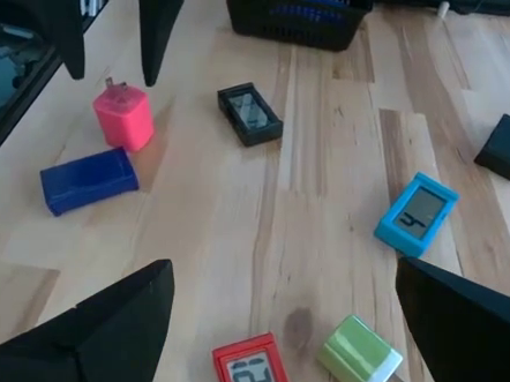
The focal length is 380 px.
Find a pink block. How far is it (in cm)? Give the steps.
Position in the image: (120, 104)
Opposite edges: (93, 106), (152, 126)
Span in pixels = √((152 - 93)² + (126 - 106)²) = 62 px
Real span ≈ 4.8 cm
Distance from the camera = focal length · real span / span in pixels = 380 · 4.8 / 62 = 29.4 cm
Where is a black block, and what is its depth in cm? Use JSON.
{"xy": [505, 154], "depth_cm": 30.6}
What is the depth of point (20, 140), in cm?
31.0
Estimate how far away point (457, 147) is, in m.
0.332
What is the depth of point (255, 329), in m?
0.227
